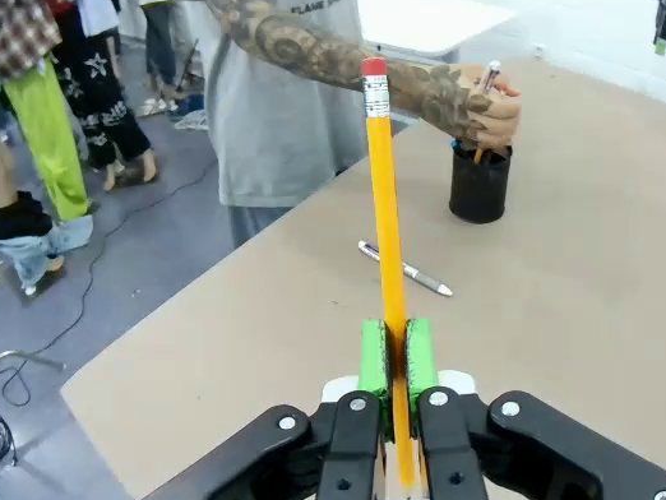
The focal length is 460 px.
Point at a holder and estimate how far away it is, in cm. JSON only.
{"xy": [480, 179], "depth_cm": 59.0}
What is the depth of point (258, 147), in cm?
75.4
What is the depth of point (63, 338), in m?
1.566
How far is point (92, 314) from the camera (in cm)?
167.1
